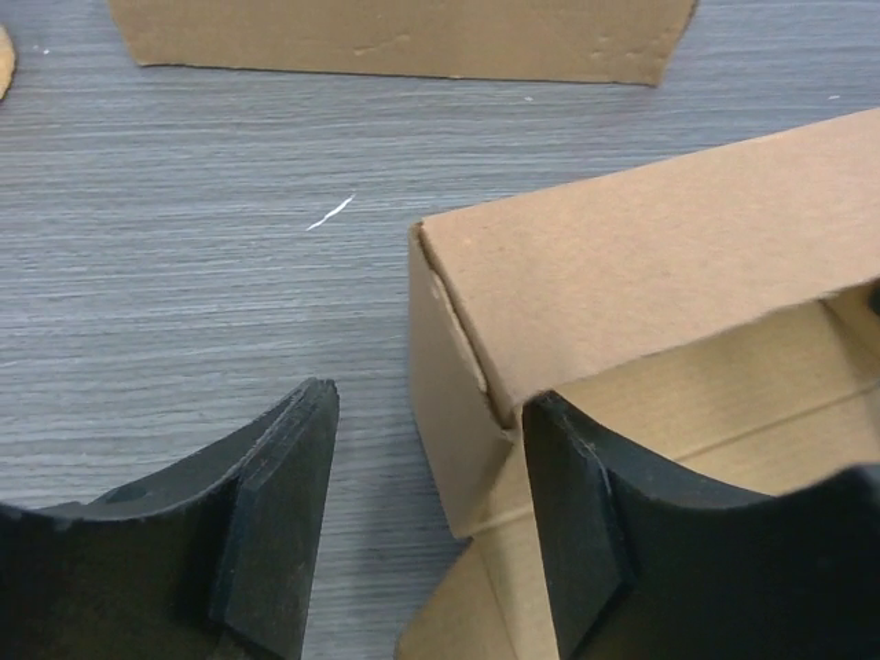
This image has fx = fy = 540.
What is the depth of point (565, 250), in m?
0.116
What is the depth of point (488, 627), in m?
0.174
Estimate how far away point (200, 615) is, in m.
0.066
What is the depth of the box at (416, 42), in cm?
25.1
